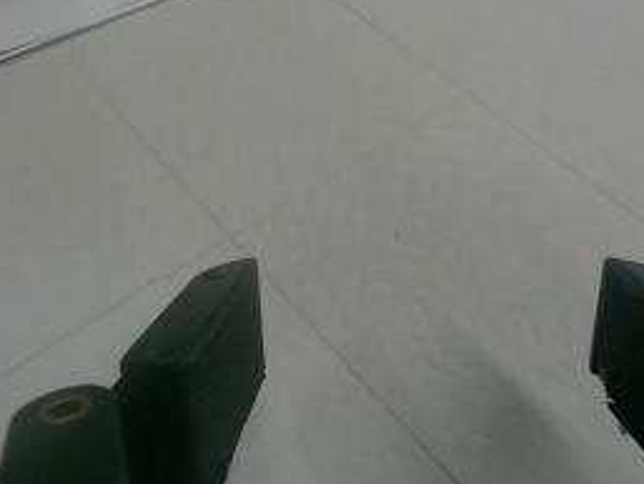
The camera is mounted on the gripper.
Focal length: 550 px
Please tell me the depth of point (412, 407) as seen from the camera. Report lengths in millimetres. 117mm.
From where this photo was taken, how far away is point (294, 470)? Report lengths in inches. 4in.
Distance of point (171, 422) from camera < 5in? Yes.
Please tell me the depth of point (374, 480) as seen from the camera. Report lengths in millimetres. 109mm.
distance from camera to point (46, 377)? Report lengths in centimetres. 12cm.
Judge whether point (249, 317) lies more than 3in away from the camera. Yes.
